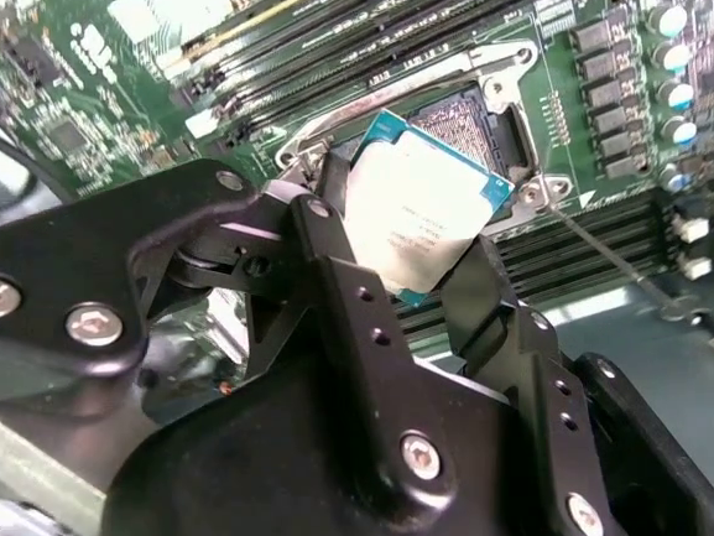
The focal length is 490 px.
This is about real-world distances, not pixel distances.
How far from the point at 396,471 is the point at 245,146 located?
158 millimetres

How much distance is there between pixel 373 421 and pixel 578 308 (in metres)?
0.194

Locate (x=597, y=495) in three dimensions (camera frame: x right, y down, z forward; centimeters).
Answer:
(3.7, 3.5, 7.5)

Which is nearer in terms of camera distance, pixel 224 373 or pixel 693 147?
pixel 693 147

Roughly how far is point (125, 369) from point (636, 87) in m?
0.186

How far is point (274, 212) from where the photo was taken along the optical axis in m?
0.117

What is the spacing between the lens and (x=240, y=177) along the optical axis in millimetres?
112

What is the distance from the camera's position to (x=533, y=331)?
0.398 feet

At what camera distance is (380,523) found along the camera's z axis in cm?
6.2

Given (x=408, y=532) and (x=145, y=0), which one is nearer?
(x=408, y=532)

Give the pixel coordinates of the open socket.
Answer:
(460, 113)

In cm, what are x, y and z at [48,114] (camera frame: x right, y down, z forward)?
(-11.9, -5.9, 18.8)

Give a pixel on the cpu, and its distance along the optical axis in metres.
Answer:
(425, 209), 0.148 metres

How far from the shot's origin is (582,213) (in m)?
0.203

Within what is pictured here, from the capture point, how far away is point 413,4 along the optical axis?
15.7 centimetres

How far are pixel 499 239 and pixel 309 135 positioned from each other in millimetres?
93

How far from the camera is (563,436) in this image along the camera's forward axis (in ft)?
0.273

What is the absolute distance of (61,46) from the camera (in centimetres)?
17.2

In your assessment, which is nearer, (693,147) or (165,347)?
(693,147)
